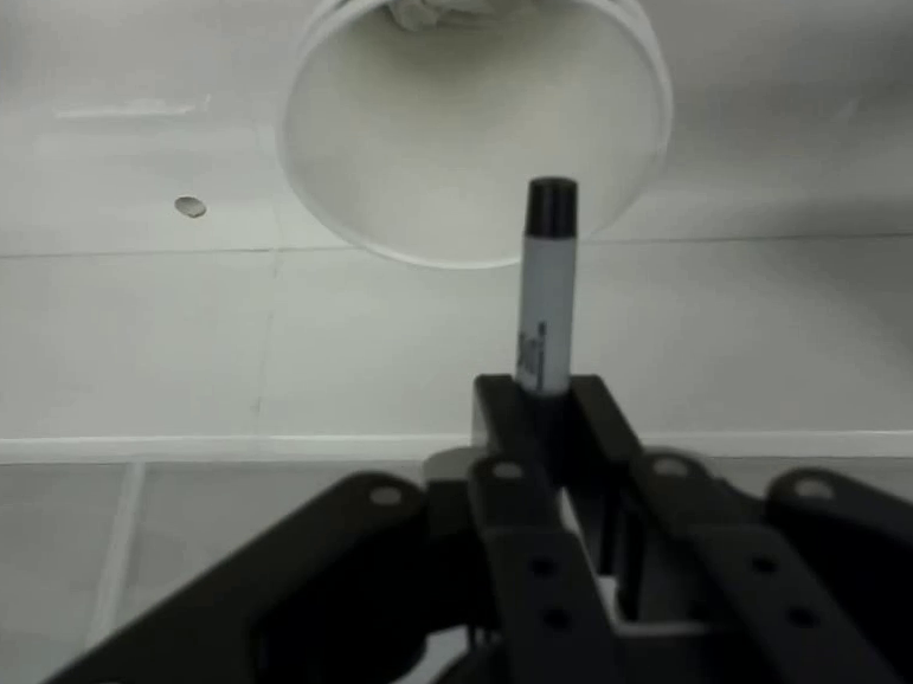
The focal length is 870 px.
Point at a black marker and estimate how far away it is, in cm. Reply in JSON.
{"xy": [547, 298], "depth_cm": 15.1}
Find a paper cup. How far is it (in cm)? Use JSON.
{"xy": [473, 127], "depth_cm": 25.0}
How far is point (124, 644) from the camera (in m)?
0.091
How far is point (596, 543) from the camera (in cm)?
13.8
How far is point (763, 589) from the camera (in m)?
0.093
